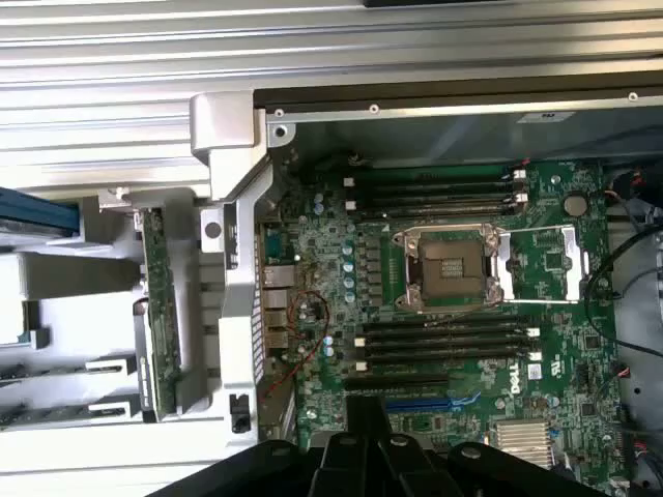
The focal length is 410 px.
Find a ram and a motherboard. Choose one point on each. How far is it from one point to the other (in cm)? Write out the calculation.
Ram: at (161, 312), depth ≈ 32.0 cm
Motherboard: at (342, 260), depth ≈ 36.2 cm
Gap in the image plane ≈ 14.9 cm
Depth gap = 36.2 − 32.0 = 4.2 cm
Straight-line distance = √(gap in the image plane² + depth gap²) = √(14.9² + 4.2²) = 15.5 cm
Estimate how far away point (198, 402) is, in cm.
36.8
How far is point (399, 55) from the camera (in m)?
0.383
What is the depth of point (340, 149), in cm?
30.3
